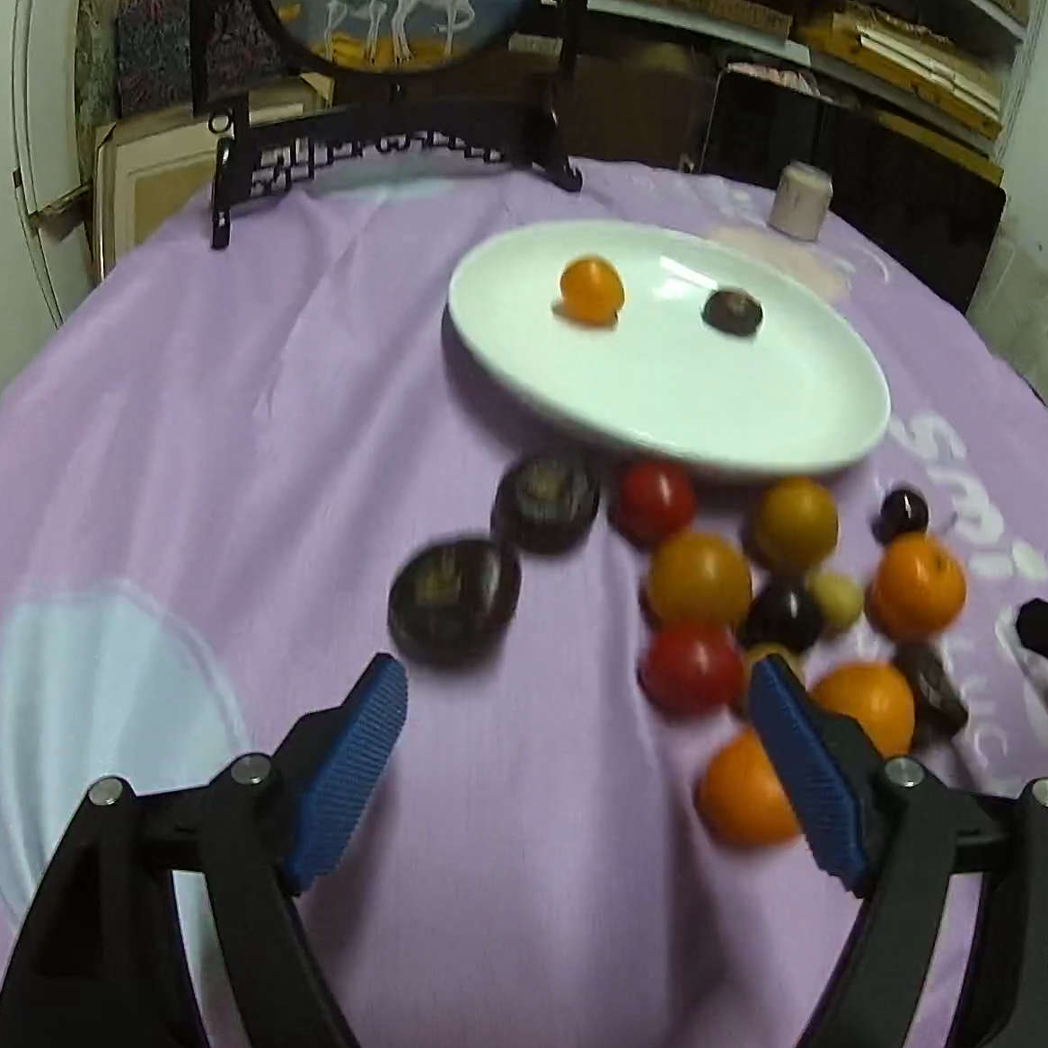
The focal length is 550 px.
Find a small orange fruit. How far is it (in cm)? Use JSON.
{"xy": [592, 290], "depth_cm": 29.0}
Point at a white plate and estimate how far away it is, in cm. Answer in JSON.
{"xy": [756, 429], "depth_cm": 27.1}
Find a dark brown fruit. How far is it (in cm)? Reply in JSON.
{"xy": [734, 312], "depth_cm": 32.3}
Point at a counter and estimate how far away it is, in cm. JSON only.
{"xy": [127, 447], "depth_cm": 20.0}
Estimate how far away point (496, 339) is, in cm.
27.1
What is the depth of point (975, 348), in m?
0.435
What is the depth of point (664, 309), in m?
0.343
